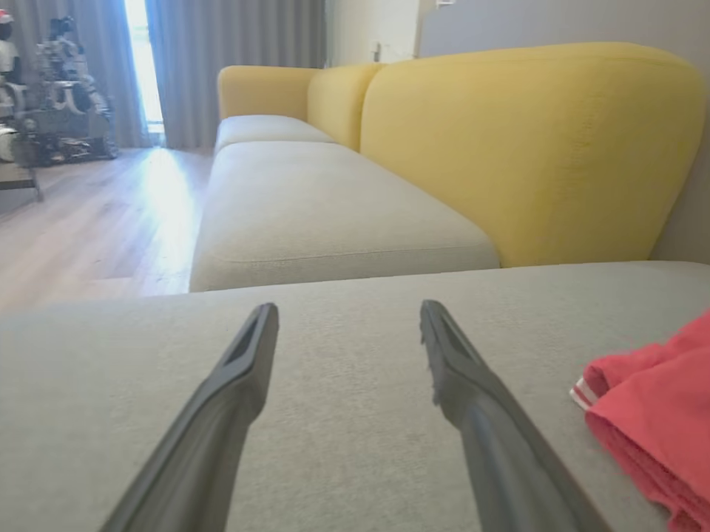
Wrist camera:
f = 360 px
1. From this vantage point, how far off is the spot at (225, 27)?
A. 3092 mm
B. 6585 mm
A
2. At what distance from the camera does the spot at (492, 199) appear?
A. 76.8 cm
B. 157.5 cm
A
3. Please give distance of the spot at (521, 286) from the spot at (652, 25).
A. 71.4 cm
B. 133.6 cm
A
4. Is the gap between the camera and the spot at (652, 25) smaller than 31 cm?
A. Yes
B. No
B
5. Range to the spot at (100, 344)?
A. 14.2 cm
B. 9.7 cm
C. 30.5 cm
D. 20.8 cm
C
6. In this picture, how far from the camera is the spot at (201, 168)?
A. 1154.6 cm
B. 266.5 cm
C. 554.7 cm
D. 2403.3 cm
B
